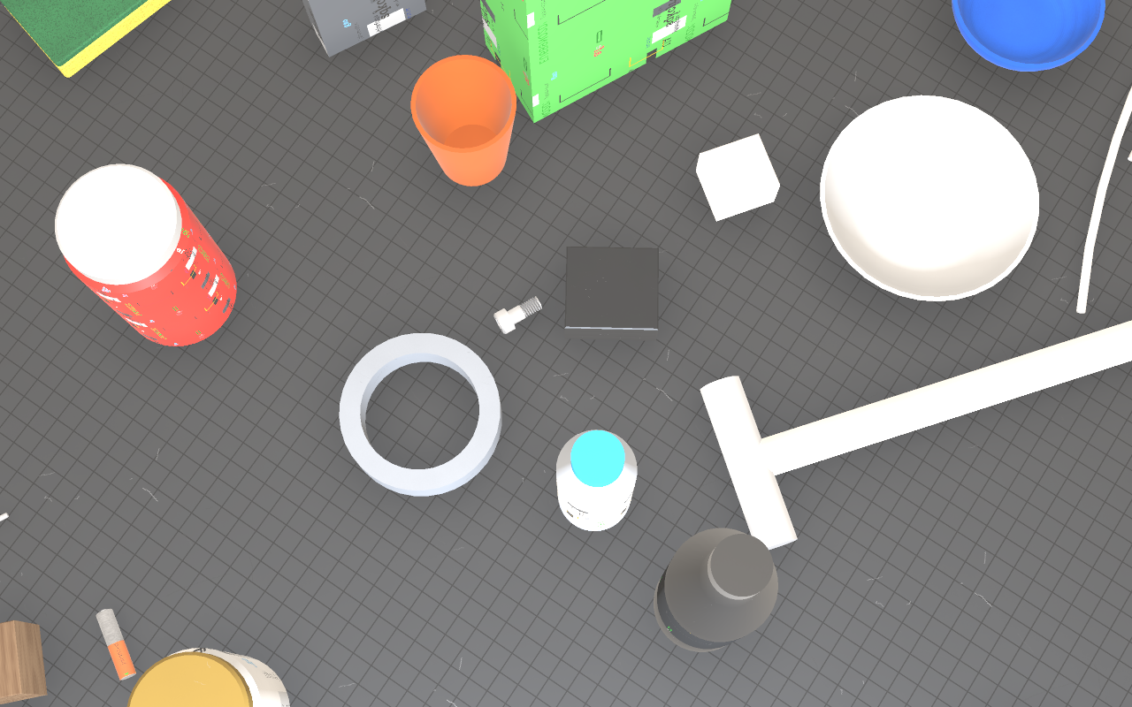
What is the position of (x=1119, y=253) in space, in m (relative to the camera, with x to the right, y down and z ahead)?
(0.371, -0.067, 0.975)

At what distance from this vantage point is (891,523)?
93.1 centimetres

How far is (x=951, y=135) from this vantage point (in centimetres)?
97.9

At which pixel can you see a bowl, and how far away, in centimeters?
[929,198], 98.1 centimeters

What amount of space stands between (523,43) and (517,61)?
0.144ft

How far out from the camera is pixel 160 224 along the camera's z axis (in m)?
0.828

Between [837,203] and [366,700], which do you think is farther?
[837,203]

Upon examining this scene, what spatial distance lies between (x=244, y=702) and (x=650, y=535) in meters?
0.276

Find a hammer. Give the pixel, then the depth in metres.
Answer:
(883, 419), 0.922 metres

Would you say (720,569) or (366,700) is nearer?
(720,569)

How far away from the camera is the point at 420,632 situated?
91.6 centimetres

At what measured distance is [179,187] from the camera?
3.249 feet

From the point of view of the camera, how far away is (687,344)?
96.1cm

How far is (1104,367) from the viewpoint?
0.938 metres

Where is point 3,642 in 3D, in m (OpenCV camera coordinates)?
(-0.337, 0.174, 0.873)

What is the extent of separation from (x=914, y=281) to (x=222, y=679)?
0.500m

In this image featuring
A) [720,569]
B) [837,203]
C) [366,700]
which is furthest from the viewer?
[837,203]

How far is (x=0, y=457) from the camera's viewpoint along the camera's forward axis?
945 millimetres

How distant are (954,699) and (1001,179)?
13.41 inches
